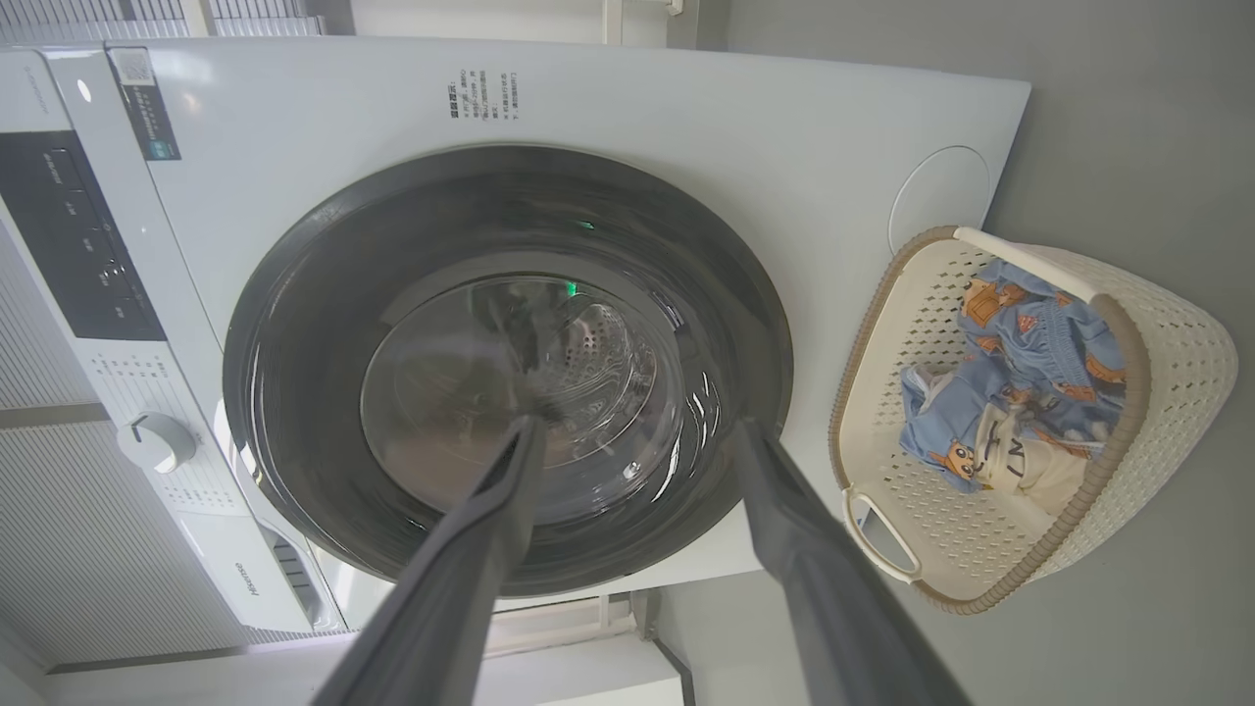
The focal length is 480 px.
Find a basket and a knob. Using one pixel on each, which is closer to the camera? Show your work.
Basket: pixel (982, 542), depth ≈ 45.6 cm
Knob: pixel (154, 439), depth ≈ 39.8 cm
Depths: 39.8 < 45.6
Closer: knob
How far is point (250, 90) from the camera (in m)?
0.299
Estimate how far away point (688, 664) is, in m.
1.630
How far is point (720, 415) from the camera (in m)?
0.472
